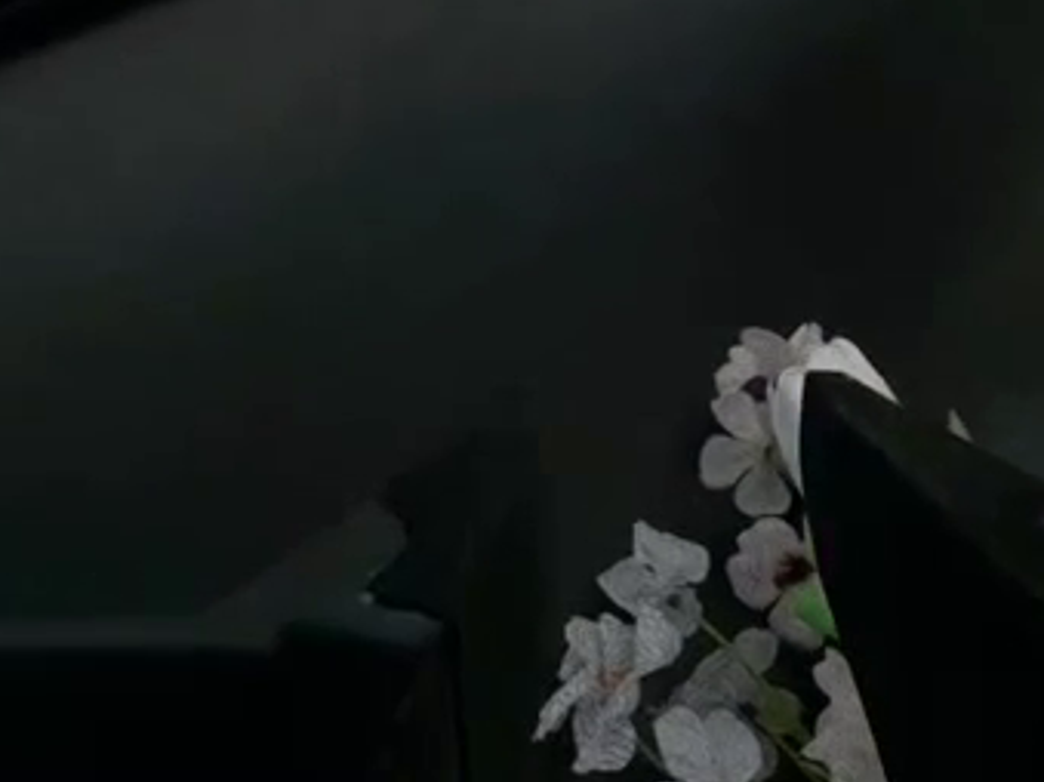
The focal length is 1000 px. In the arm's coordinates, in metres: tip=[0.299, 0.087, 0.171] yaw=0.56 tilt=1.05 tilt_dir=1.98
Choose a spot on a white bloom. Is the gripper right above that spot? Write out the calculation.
White bloom: at (706, 746)
Where the gripper would land: (466, 765)
Gap right in the picture: about 0.052 m
Gap up in the picture: about 0.002 m
Picture right, in the arm's axes = (cos(yaw), sin(yaw)) = (cos(0.56), sin(0.56)) = (0.847, 0.531)
Picture up, in the arm's axes = (-sin(yaw), cos(yaw)) = (-0.531, 0.847)
Move = gap right * picture right + gap up * picture up = 0.052 * (0.847, 0.531) + 0.002 * (-0.531, 0.847) = (0.043, 0.029) m
New position = tip + move = (0.299, 0.087) + (0.043, 0.029) = (0.342, 0.116) m
Distance to move = sqrt(0.043^2 + 0.029^2) = 0.052 m
Lined up (within 0.02 m)? 0.052 >= 0.02, so no
